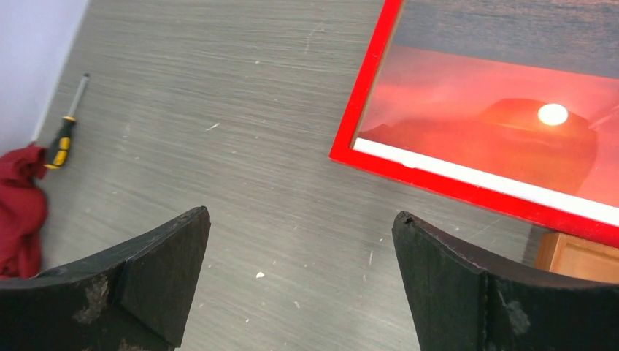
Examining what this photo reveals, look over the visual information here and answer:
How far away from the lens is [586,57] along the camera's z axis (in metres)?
0.344

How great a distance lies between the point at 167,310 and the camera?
107 mm

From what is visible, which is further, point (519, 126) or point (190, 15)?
point (190, 15)

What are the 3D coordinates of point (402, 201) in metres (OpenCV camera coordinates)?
(0.118, 0.027, 0.385)

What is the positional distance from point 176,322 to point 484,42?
437 millimetres

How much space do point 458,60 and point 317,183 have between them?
23.4 centimetres

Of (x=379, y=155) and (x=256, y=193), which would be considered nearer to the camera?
(x=379, y=155)

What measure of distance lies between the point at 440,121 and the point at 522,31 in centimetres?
14.1

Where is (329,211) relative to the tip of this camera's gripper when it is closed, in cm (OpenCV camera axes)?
(3.4, 2.4, 26.4)

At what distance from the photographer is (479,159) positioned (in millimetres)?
358

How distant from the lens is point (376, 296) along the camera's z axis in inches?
14.81

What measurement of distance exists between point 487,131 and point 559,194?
9.7 cm

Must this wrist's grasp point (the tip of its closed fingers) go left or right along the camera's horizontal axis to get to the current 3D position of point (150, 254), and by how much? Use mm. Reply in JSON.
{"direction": "left", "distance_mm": 44}

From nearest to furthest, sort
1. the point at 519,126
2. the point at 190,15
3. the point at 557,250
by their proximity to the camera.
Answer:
the point at 557,250 → the point at 519,126 → the point at 190,15

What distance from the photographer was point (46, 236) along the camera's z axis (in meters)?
0.591

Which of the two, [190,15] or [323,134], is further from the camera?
[190,15]

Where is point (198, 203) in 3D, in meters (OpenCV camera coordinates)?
(-0.166, 0.037, 0.486)

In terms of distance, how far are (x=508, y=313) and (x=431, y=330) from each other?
47mm

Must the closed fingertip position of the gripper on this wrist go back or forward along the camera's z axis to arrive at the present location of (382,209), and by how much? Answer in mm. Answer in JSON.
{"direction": "forward", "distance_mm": 242}

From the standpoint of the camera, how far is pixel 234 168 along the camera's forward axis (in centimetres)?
47.4

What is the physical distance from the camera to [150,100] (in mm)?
559

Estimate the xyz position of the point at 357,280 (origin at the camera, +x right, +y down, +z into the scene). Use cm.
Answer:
(6.3, 12.4, 38.7)

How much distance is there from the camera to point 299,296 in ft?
1.338

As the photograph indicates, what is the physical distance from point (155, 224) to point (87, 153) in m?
0.225

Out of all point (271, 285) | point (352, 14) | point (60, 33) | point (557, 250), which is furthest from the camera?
point (60, 33)

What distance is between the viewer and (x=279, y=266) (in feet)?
1.390

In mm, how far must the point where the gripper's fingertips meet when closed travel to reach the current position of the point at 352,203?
264
